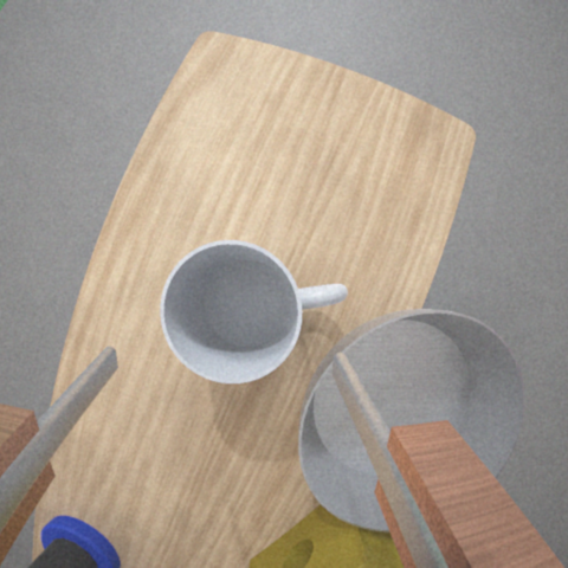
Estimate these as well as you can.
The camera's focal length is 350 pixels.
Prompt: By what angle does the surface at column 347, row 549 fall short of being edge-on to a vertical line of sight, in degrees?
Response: 0

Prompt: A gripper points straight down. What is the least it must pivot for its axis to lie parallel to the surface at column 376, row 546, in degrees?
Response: 0

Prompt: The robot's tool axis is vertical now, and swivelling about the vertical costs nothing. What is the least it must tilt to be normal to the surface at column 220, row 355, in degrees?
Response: 86

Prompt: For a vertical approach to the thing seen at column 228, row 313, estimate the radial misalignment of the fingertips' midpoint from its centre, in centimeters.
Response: 1.5

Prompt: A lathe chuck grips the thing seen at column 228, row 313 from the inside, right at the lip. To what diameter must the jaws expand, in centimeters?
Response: 6.8

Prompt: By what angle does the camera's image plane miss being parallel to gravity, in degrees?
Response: 89

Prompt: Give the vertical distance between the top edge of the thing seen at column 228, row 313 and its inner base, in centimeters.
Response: 6.9

